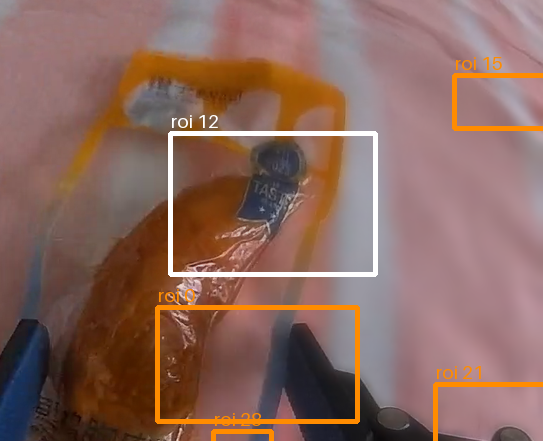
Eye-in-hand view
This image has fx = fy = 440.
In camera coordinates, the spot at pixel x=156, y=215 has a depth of 10.9 cm.
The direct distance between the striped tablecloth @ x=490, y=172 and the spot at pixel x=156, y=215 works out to 14.9 cm.
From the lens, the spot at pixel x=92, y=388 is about 8.8 cm away.
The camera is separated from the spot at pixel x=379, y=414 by 7.6 cm.
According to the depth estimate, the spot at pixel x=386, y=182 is 16.3 cm from the camera.
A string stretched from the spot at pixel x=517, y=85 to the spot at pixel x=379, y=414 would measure 22.9 cm.
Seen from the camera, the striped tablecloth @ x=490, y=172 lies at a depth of 18.1 cm.
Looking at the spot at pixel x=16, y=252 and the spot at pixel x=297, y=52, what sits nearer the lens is the spot at pixel x=16, y=252.
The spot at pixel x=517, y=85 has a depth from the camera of 22.7 cm.
